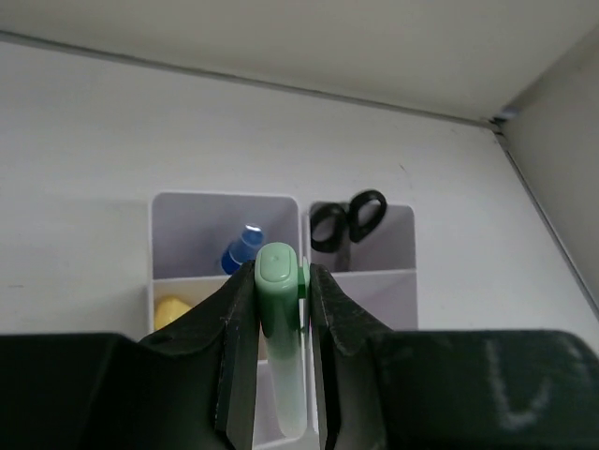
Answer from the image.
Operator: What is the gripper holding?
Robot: A green marker-like object
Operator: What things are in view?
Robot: White organiser, black-handled scissors, green marker, blue object, yellow object, black gripper
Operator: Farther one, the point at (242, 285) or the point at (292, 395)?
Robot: The point at (292, 395) is farther.
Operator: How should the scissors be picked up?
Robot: Grip them by the black handles and lift them straight up out of the compartment.
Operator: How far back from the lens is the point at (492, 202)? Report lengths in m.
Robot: That's 0.572 m.
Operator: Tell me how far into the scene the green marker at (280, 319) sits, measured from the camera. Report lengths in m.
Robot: Around 0.126 m.
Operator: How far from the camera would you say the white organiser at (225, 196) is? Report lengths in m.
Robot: Its depth is about 0.228 m.
